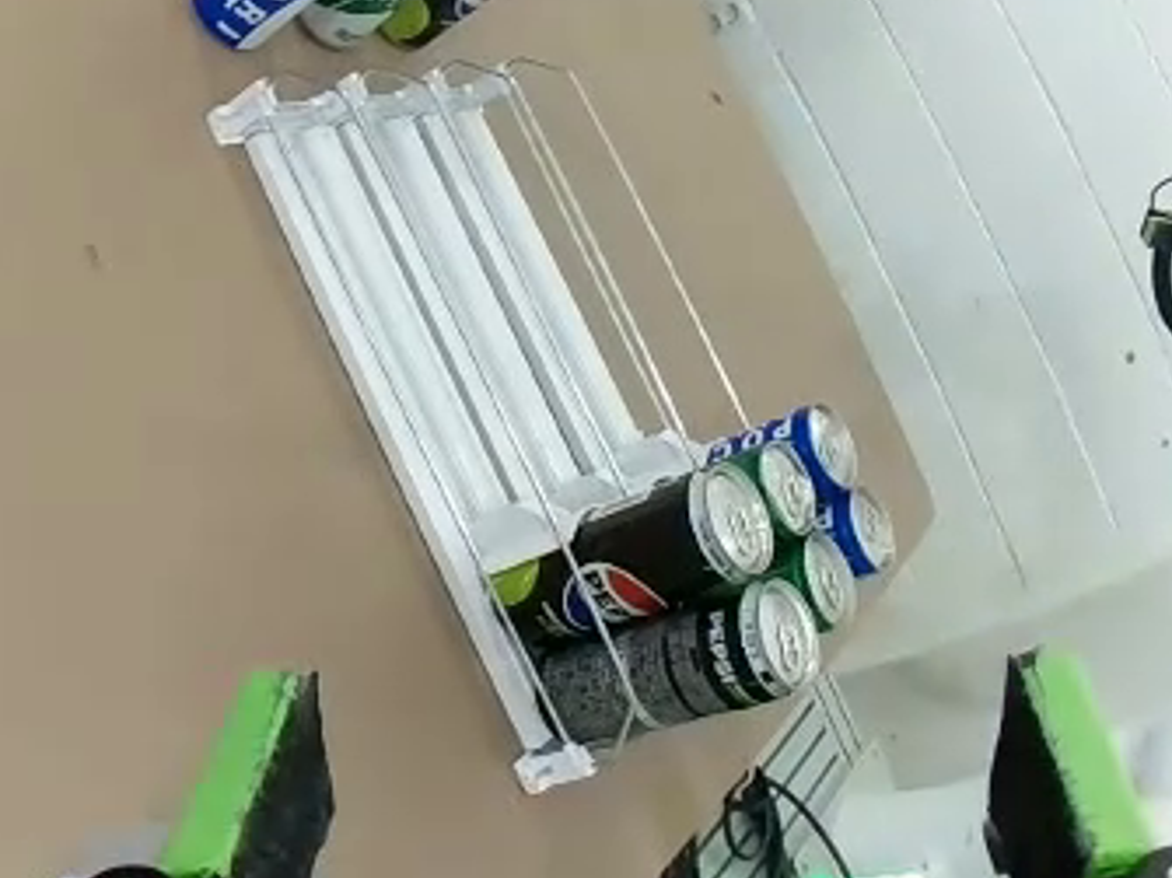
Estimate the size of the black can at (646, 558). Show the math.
True size ≈ 13.7 cm
Endpoints: (509, 617), (766, 507)
Size in pixels = √((766 - 509)² + (617 - 507)²) = 280 px
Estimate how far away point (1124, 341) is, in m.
1.85
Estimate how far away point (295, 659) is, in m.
0.53
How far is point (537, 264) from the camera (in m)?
0.79
